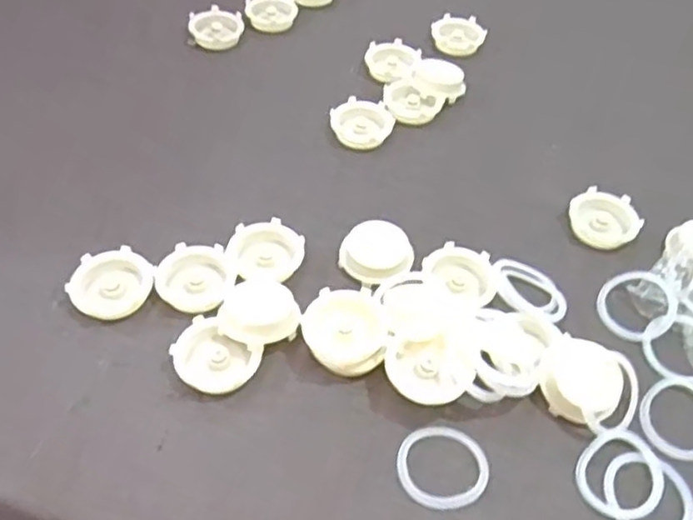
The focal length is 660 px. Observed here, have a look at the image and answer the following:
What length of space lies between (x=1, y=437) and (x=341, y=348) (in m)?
0.227

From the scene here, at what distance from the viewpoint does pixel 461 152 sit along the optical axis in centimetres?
61.5

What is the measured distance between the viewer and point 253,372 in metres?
0.458

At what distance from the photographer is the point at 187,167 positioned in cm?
59.7

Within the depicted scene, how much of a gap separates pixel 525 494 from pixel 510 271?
174 millimetres

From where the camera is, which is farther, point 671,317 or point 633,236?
point 633,236

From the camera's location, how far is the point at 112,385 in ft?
1.489

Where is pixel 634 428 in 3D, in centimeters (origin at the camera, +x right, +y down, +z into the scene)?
(20.1, 11.8, 46.4)

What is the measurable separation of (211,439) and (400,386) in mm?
128

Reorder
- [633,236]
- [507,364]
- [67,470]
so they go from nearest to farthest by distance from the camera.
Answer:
[67,470] → [507,364] → [633,236]

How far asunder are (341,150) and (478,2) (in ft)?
1.084

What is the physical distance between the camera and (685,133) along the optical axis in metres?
0.690

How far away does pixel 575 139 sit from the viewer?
0.647m

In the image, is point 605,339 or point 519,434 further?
point 605,339

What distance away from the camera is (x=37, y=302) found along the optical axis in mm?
495

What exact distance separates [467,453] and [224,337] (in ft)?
0.606

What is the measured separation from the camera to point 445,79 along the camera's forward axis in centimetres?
68.0

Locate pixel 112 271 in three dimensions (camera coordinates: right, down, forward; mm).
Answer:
(-179, 9, 505)

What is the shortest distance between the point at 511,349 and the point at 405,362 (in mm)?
80

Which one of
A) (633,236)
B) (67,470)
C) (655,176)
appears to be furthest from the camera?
(655,176)

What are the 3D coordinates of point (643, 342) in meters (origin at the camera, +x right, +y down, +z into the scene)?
(0.226, 0.062, 0.505)

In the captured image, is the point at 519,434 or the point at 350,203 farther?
the point at 350,203

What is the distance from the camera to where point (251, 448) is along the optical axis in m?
0.425
